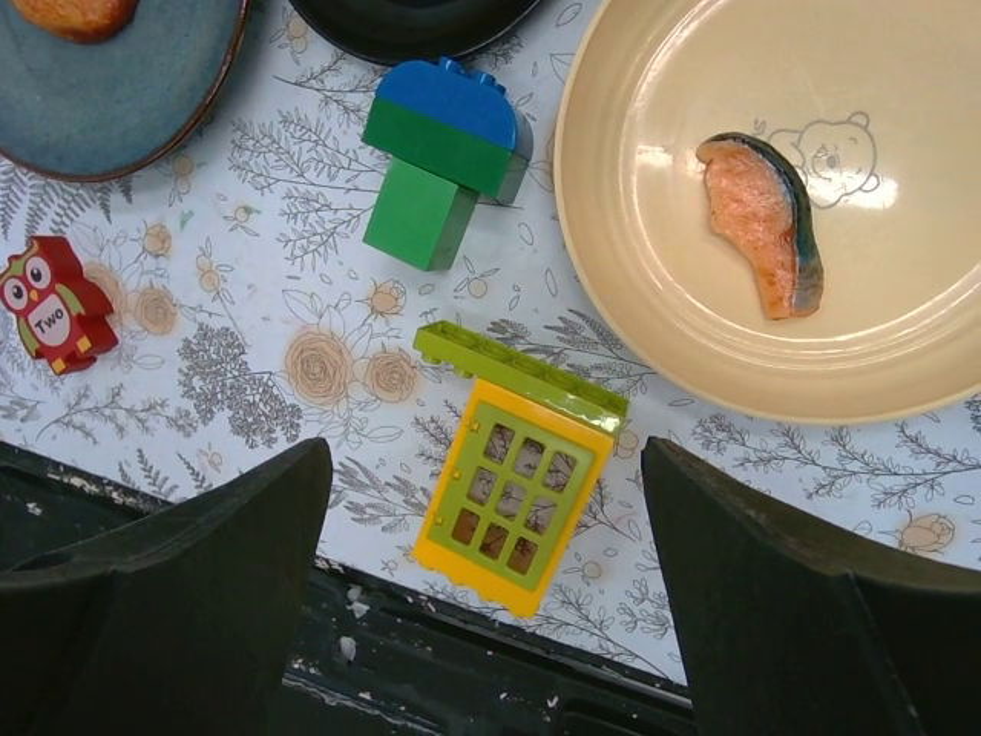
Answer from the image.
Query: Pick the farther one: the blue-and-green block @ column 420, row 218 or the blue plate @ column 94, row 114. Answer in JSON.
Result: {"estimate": "blue plate"}
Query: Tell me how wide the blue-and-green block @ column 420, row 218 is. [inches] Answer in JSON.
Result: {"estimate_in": 1.6}
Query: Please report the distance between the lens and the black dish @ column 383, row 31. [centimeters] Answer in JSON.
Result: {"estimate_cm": 25.5}
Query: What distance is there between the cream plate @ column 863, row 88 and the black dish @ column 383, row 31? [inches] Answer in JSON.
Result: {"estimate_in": 7.6}
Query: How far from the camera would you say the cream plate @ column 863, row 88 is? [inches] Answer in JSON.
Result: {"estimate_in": 8.8}
